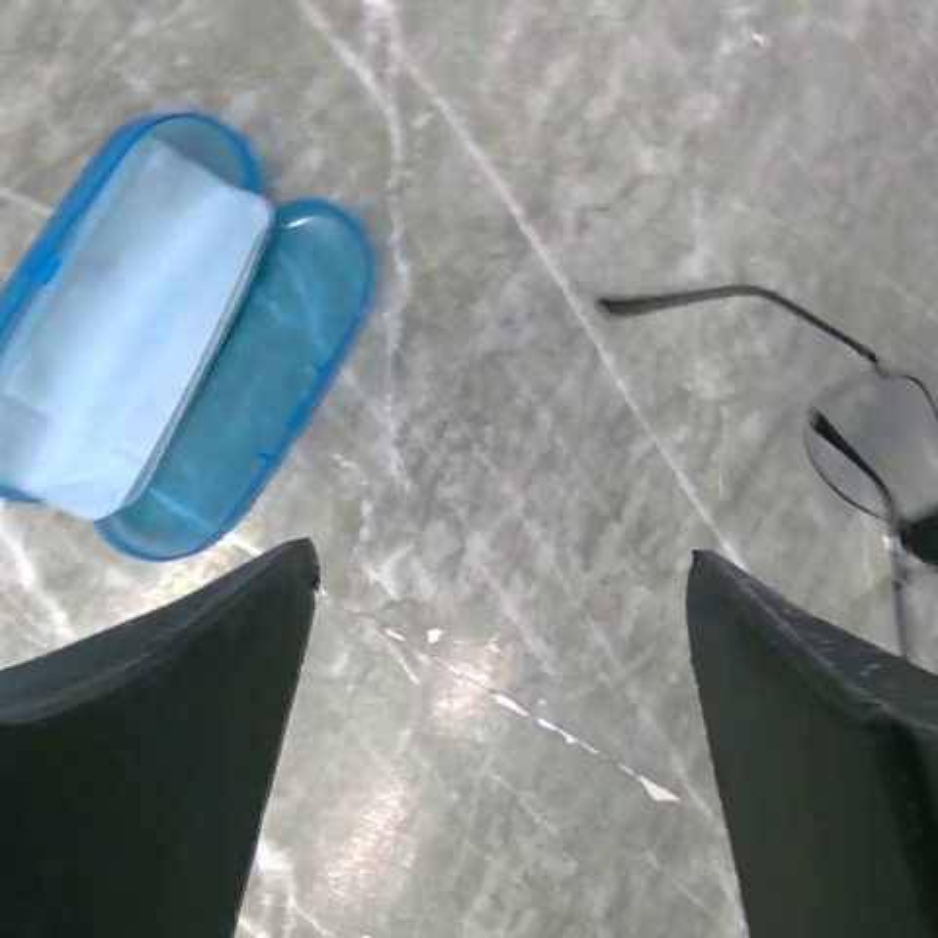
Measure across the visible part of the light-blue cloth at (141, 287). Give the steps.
True span ≈ 14.3 cm
Edge pixels: (32, 496), (204, 168)
Span in pixels = √((204 − 32)² + (496 − 168)²) = 370 px
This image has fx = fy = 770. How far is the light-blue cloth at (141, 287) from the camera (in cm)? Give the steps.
Distance = focal length × true span ÷ span in pixels = 770 × 14.3 ÷ 370 = 29.8 cm
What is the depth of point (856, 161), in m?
0.39
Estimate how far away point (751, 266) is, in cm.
37.9
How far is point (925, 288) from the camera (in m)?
0.40
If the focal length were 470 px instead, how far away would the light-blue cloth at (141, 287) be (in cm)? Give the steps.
Distance = focal length × true span ÷ span in pixels = 470 × 14.3 ÷ 370 = 18.2 cm
